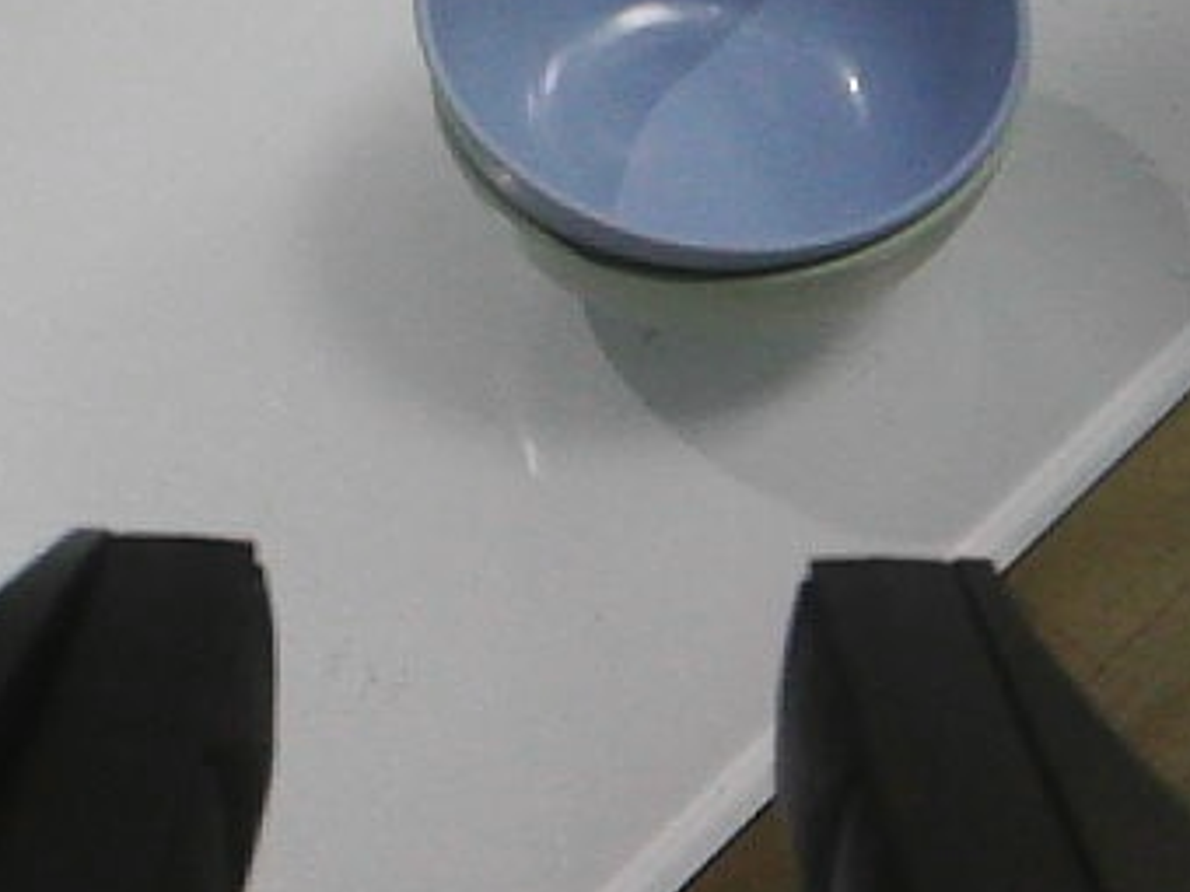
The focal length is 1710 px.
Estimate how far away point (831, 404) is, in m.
0.392
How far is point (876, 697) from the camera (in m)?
0.098
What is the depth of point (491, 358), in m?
0.410
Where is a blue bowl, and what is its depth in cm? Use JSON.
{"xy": [722, 22], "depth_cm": 43.4}
